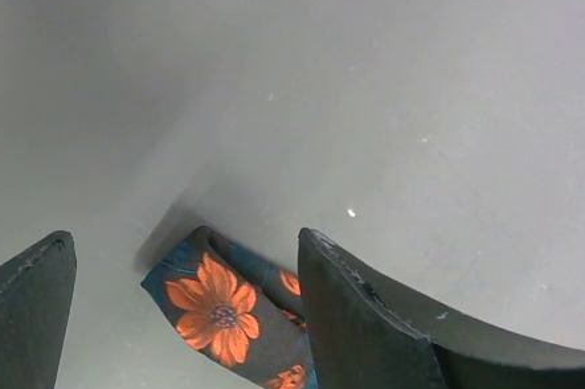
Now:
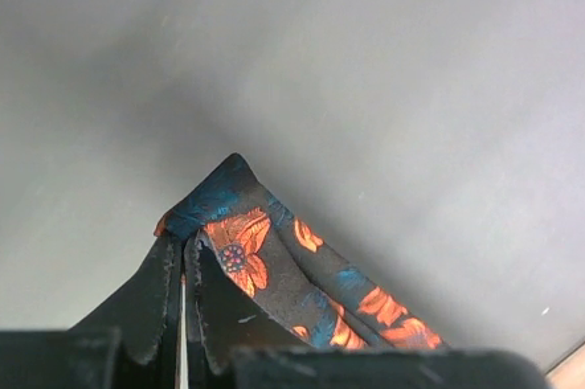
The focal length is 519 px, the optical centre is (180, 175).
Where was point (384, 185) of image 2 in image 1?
[446, 132]
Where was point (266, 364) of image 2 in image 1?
on the gripper
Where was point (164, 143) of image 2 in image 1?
[233, 38]
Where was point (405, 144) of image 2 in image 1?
[459, 87]
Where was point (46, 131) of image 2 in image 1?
[135, 7]
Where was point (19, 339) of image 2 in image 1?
on the gripper
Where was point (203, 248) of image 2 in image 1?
on the gripper
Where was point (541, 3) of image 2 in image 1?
out of view
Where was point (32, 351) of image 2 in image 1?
on the gripper
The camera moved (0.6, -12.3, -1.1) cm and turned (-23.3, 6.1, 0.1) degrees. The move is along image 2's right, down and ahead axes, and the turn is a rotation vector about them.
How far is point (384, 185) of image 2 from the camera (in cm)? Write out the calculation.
In image 1: (446, 132)
Lens distortion: small
Corrected for the turn = (446, 132) rotated by (23.3, -6.1, -0.1) degrees = (407, -93)
Parallax in y = -93 - 185 = -278 px
Pixels from centre = -93 - 175 = -268 px
Depth = (focal length * move down - pixels from centre * move ahead) / parallax = (519 * (-12.3) - (-268) * (-1.1)) / (-278) = (-6383.7 - 294.8) / (-278) = -6678.5 / (-278) = 24.0 cm
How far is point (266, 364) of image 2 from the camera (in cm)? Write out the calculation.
In image 1: it moves with the camera, so can't triangulate
Estimated depth ~ 3.3 cm
